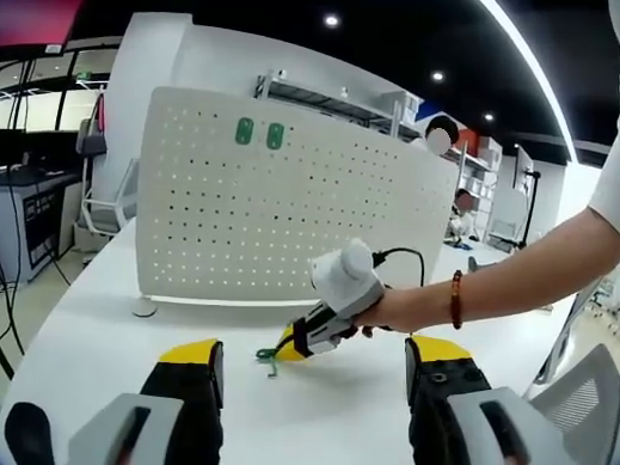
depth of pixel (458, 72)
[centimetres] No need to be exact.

It's about 258 centimetres away.

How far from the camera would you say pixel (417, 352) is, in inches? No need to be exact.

Looks like 4 inches.

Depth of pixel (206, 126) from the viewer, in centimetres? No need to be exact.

35 centimetres or so.

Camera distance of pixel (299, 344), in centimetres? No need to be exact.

Roughly 31 centimetres.

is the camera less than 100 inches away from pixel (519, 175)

Yes

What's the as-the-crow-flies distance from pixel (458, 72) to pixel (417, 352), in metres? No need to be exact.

I get 3.96 metres.

